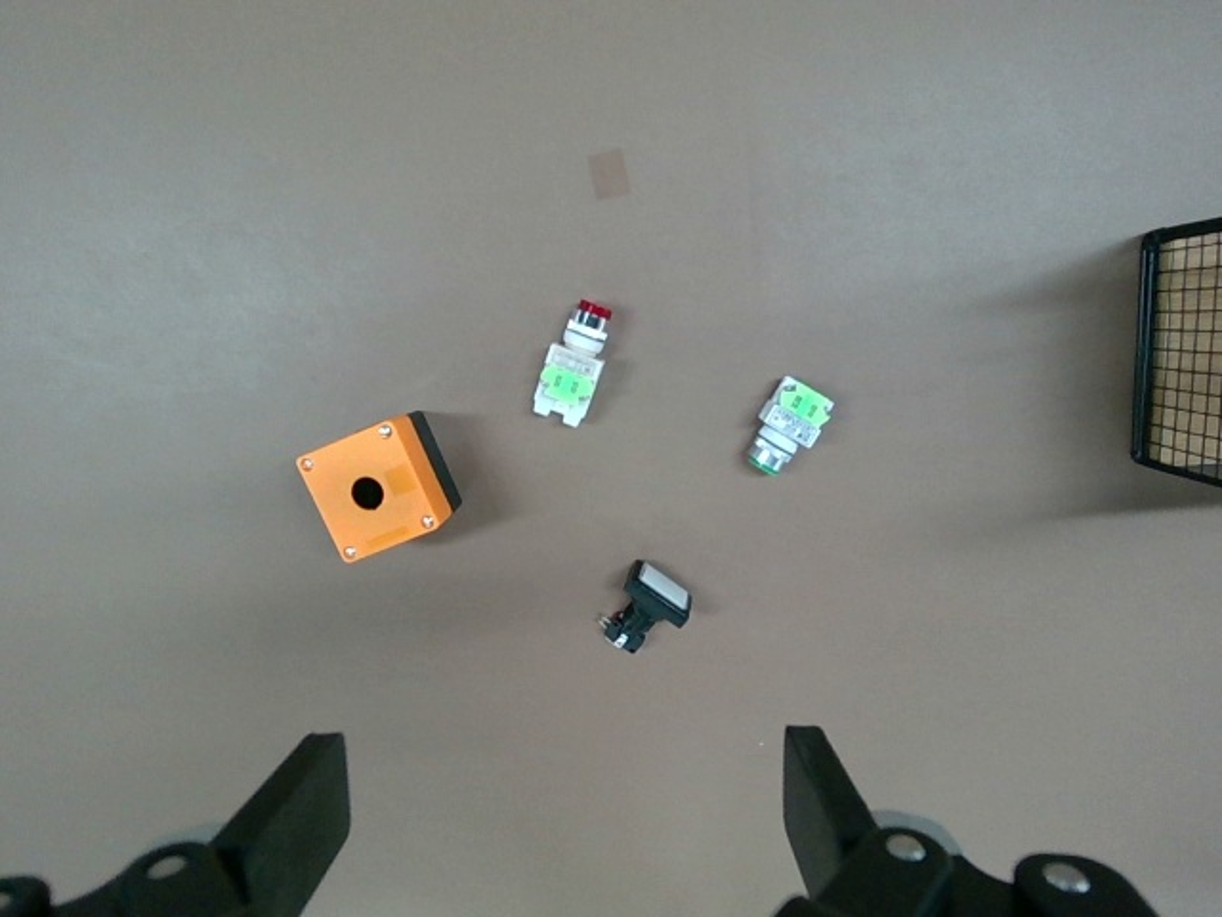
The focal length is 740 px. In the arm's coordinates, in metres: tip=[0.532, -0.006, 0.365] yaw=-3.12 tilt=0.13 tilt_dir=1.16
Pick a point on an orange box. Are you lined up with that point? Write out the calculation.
Orange box: at (384, 491)
Going straight down, the gripper lands at: (630, 448)
Gap right in the picture ≈ -0.156 m
Gap up in the picture ≈ -0.015 m
Picture right, in the arm's axes = (cos(yaw), sin(yaw)) = (cos(-3.12), sin(-3.12)) = (-1.000, -0.022)
Picture up, in the arm's axes = (-sin(yaw), cos(yaw)) = (0.022, -1.000)
Move = gap right × picture right + gap up × picture up = -0.156 × (-1.000, -0.022) + (-0.015) × (0.022, -1.000) = (0.156, 0.018) m
New position = tip + move = (0.532, -0.006) + (0.156, 0.018) = (0.688, 0.012) m
Length of the move = √(0.156² + 0.018²) = 0.157 m
Lined up (within 0.02 m)? 0.157 ≥ 0.02, so no
